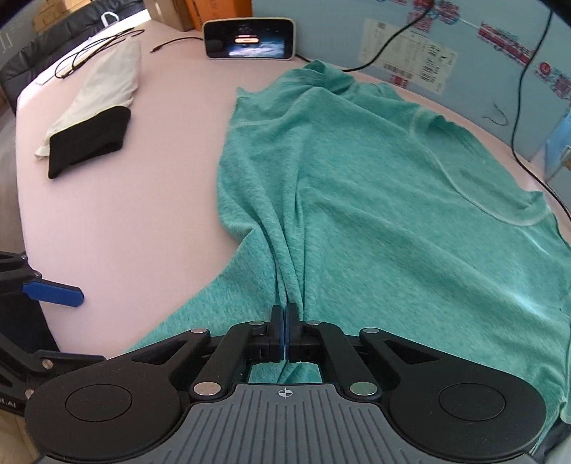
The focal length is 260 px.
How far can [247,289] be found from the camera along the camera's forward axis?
0.16 metres

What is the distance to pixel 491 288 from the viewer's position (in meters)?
0.18

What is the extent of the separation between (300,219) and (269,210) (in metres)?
0.03

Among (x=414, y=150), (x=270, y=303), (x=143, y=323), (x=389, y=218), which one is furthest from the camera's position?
(x=414, y=150)

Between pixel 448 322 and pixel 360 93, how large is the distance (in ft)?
0.81

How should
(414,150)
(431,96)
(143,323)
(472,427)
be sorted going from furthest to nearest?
1. (431,96)
2. (414,150)
3. (143,323)
4. (472,427)

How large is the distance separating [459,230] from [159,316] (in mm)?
266

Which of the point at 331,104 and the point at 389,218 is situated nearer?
the point at 389,218

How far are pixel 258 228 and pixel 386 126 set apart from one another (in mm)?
174

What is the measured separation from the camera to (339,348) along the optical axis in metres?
0.08

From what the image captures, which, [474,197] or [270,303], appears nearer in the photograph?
[270,303]

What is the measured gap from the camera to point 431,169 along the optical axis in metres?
0.23

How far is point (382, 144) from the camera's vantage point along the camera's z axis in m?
0.24

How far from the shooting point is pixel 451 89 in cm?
25.7

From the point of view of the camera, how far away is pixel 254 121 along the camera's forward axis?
0.25 m

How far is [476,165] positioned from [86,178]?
0.46 m

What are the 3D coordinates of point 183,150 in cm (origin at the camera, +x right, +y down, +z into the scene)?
(-10.9, -10.2, 25.5)

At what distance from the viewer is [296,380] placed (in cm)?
14.7

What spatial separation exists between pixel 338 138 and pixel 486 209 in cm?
17.2

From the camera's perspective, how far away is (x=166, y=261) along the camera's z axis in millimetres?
202

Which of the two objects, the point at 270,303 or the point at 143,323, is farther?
the point at 143,323

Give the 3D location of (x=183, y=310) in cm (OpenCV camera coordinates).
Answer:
(-6.5, 4.1, 15.7)

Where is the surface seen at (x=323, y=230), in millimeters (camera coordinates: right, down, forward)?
(29, -12, 206)
